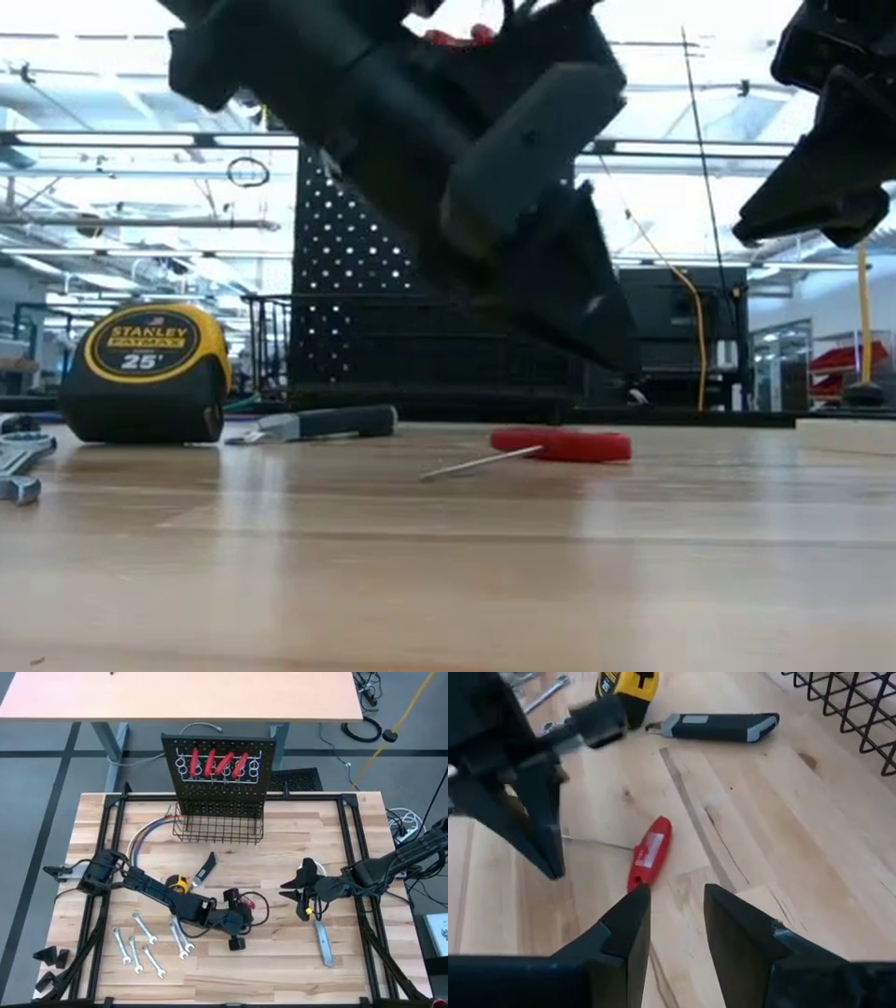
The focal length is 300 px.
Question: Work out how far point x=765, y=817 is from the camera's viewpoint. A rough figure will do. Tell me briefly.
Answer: Depth: 28 cm.

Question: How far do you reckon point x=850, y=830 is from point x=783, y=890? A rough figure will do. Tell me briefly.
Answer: It comes to 8 cm.

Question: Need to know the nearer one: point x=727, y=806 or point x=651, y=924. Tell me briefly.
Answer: Point x=651, y=924, by the look of it.

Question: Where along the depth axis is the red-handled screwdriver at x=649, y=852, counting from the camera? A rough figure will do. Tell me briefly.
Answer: Its depth is about 26 cm.

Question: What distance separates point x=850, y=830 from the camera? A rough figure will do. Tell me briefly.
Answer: Somewhere near 27 cm.

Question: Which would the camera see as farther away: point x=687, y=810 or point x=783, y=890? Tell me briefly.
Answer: It would be point x=687, y=810.

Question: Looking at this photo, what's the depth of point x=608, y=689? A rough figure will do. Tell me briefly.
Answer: 35 cm, roughly.

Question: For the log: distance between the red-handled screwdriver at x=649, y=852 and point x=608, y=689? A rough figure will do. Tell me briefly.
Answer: Somewhere around 22 cm.

